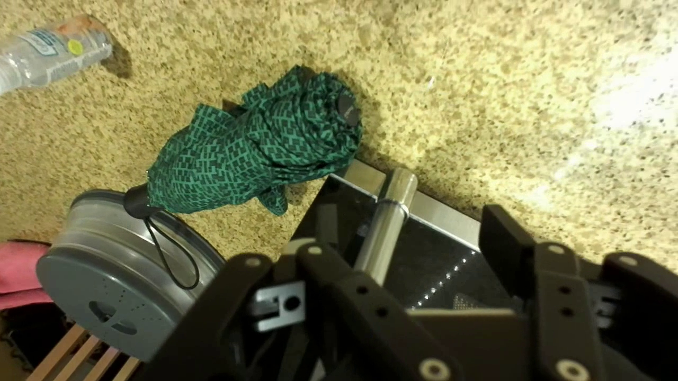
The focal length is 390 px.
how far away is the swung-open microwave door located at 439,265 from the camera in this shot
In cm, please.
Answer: Approx. 25.9cm
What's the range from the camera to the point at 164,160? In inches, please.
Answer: Approx. 12.6in
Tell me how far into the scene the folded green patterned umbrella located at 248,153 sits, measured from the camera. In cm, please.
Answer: Approx. 25.9cm
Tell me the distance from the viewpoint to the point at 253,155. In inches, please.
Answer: Approx. 10.1in
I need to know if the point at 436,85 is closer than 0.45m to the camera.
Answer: Yes
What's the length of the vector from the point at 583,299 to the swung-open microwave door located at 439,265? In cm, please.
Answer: Approx. 16.8cm
